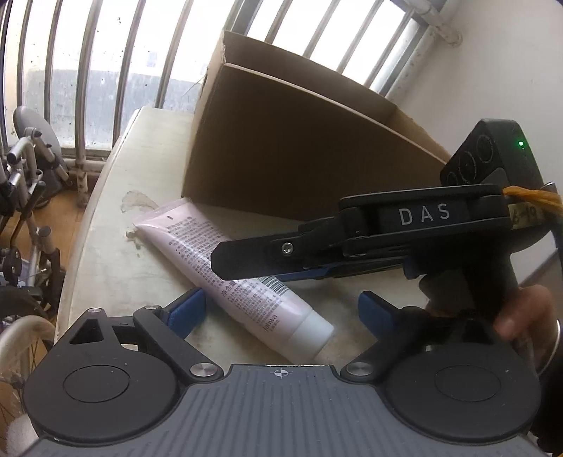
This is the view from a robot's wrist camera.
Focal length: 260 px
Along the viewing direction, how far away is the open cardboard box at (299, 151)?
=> About 17.0 cm.
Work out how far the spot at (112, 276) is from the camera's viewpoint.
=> Roughly 12.7 cm from the viewpoint.
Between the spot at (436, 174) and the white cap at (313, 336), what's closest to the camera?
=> I'd say the white cap at (313, 336).
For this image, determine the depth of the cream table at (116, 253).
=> 13.8 cm.
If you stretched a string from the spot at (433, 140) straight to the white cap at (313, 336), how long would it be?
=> Roughly 40.3 cm.
